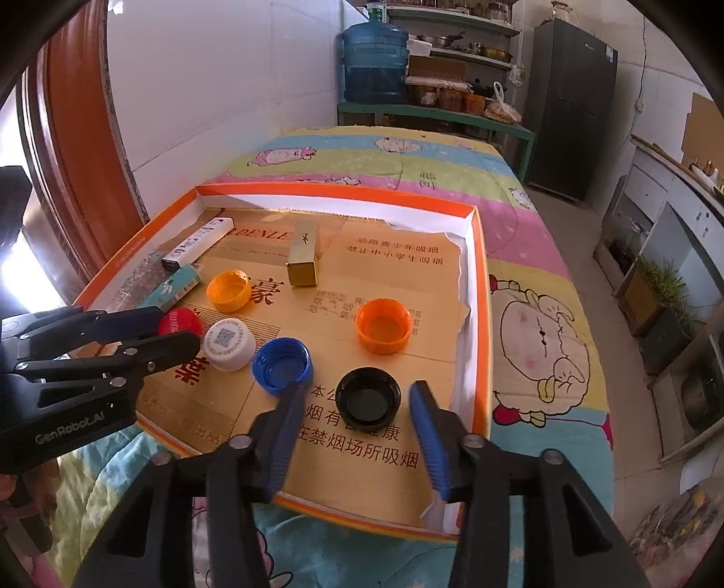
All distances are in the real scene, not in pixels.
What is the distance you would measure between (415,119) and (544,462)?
2009 millimetres

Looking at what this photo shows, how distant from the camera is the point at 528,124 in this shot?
1.428 metres

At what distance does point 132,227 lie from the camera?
0.264 m

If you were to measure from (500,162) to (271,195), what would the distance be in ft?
1.408

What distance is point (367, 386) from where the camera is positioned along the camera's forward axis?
5.33 inches

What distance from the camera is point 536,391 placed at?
5.35 inches

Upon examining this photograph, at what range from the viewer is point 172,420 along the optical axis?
0.123 m

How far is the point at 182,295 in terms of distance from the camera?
0.176 meters

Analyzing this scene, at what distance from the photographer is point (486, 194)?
0.999ft

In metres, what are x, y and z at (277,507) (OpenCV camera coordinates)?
(-0.037, 0.085, 0.098)

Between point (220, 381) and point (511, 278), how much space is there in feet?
0.721

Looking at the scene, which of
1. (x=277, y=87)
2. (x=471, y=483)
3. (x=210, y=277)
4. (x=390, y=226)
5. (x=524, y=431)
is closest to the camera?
(x=471, y=483)

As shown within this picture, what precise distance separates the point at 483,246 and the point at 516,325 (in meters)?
0.058

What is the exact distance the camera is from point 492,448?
7.1cm

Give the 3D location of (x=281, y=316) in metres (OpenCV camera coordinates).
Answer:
(-0.048, 0.000, 0.167)

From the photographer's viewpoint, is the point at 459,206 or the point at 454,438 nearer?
the point at 454,438

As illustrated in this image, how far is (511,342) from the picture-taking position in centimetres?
15.9

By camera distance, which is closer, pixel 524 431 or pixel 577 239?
pixel 524 431

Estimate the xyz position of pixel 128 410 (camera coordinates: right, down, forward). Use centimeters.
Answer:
(-9.0, 3.7, 7.6)

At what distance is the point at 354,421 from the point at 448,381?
0.182ft

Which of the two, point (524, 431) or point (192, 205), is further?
point (192, 205)

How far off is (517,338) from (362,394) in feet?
0.355

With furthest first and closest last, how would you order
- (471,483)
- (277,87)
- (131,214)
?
(277,87) → (131,214) → (471,483)
